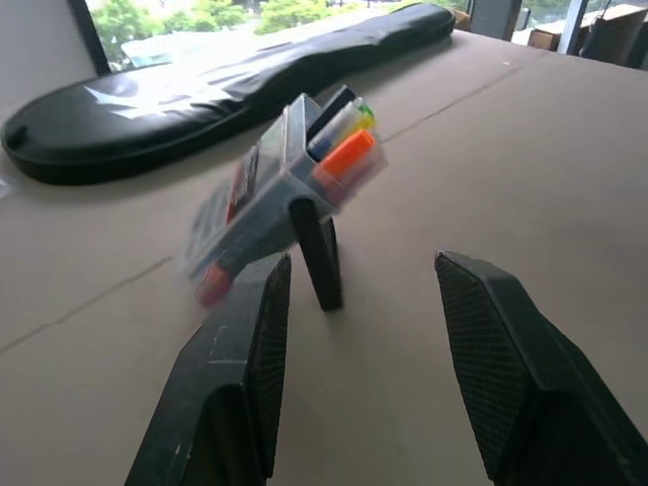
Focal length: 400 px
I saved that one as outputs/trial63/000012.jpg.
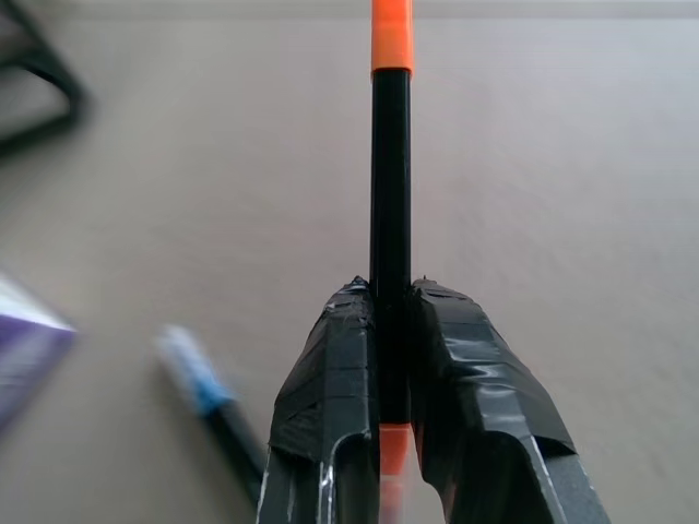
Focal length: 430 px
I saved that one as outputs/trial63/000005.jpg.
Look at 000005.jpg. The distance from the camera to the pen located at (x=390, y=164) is 9.3 centimetres.
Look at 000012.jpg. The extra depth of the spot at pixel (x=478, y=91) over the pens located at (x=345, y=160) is 32.1 centimetres.
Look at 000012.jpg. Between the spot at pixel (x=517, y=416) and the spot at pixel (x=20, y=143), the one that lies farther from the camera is the spot at pixel (x=20, y=143).
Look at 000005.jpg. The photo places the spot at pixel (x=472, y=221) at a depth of 14.6 centimetres.
